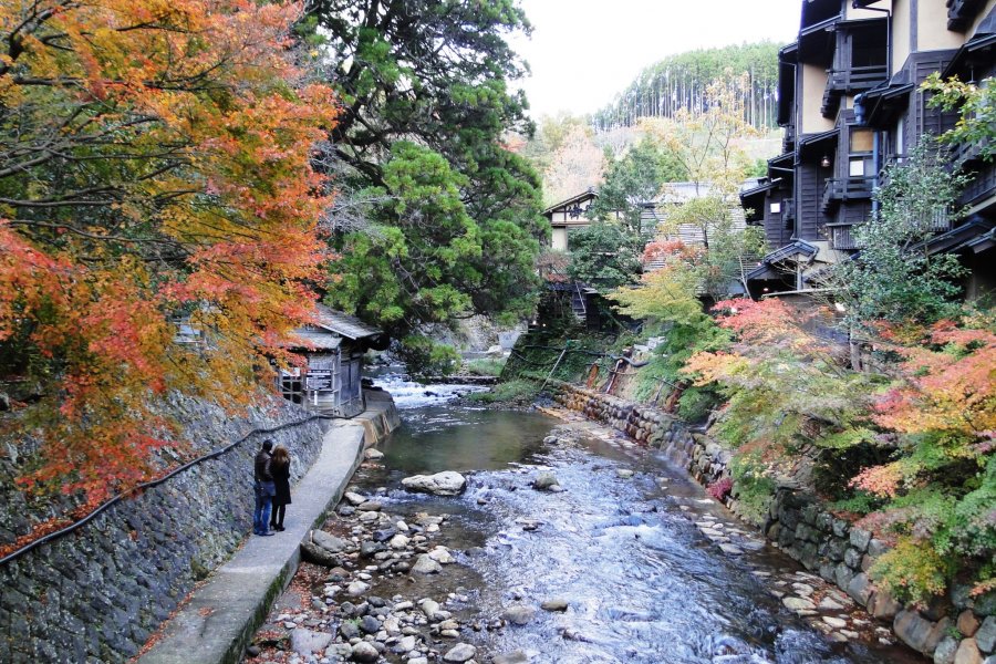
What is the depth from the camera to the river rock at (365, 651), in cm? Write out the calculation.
Opposite edges: (351, 653), (379, 653)
True size across the view ~ 35.0 cm
Apparent size = 379 - 351 = 28 px
Focal length ~ 630 px
Distance from the camera = focal length * true size / apparent size = 630 * 35.0 / 28 = 787.5 cm
